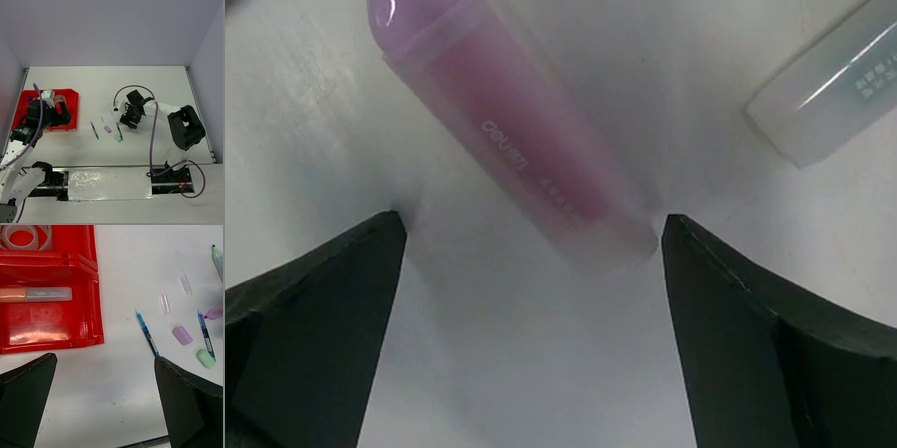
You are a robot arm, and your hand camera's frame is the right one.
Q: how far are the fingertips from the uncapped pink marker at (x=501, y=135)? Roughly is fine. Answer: 0.03 meters.
